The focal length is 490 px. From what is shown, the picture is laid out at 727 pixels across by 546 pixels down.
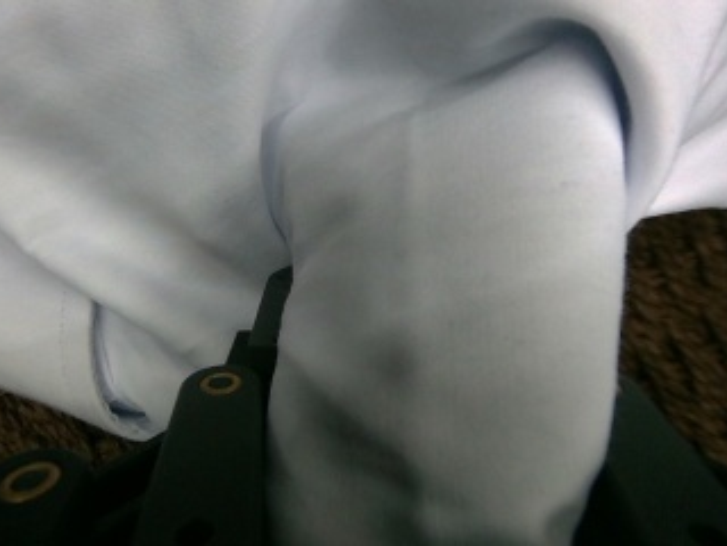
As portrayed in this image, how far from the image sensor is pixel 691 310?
0.511 feet

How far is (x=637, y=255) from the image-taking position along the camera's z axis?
15.3 cm

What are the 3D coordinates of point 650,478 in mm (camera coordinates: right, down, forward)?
(33, 24, 58)

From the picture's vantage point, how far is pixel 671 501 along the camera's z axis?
0.055 m

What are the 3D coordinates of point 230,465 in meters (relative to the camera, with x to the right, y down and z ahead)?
(-0.016, 0.023, 0.057)

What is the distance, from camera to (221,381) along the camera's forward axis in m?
0.074

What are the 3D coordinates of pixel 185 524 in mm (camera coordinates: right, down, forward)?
(-18, 26, 49)

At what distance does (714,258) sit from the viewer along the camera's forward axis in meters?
0.156

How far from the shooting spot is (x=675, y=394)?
0.152m

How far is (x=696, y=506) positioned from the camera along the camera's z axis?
5.5cm

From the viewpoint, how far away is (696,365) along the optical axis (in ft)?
0.511

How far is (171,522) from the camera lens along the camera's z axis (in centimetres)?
4.9
